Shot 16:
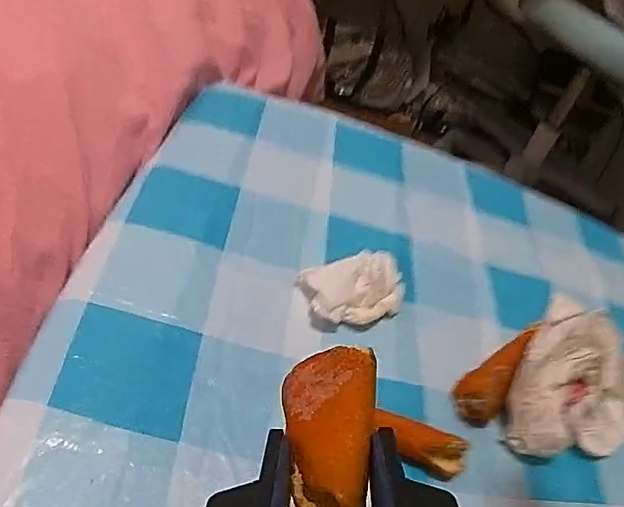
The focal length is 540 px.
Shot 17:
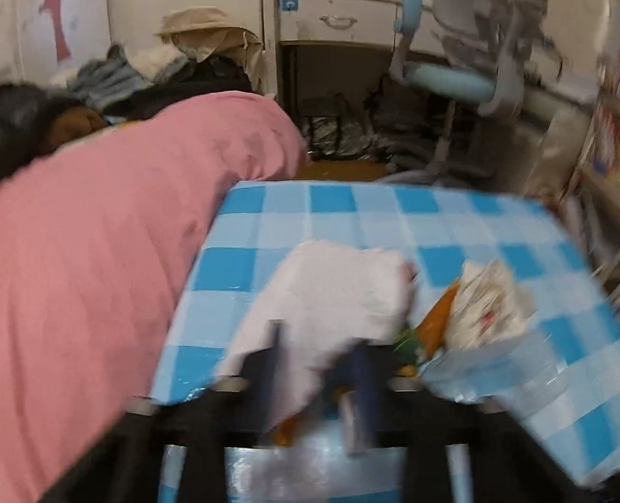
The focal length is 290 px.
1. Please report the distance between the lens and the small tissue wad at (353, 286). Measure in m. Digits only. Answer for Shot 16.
0.273
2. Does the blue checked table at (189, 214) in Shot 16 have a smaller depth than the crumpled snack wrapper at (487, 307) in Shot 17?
no
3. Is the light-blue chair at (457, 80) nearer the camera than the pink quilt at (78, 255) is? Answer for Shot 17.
no
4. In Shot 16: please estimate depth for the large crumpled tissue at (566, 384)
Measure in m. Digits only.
0.241
